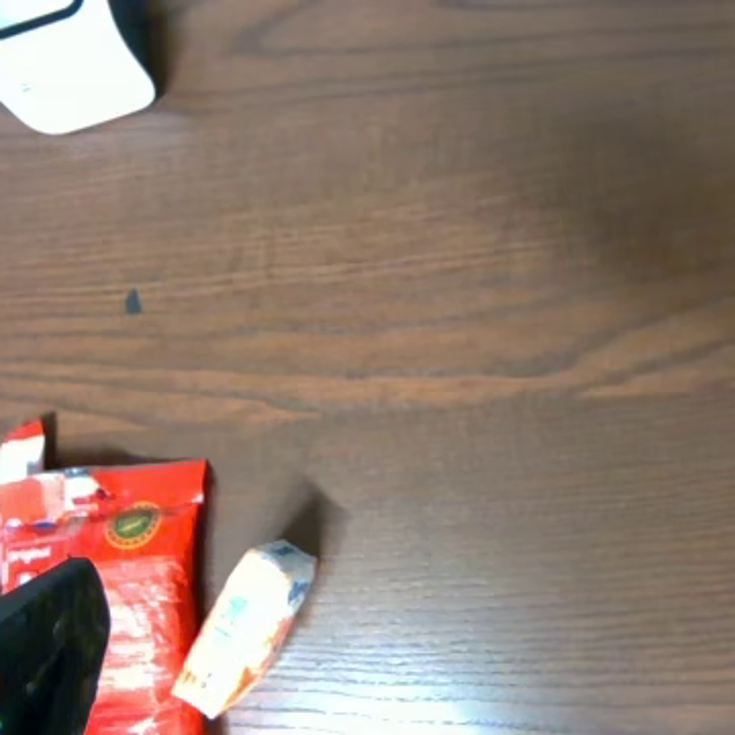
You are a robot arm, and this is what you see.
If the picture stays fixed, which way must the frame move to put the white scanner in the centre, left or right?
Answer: Left.
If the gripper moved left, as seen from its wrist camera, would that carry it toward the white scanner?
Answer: Yes.
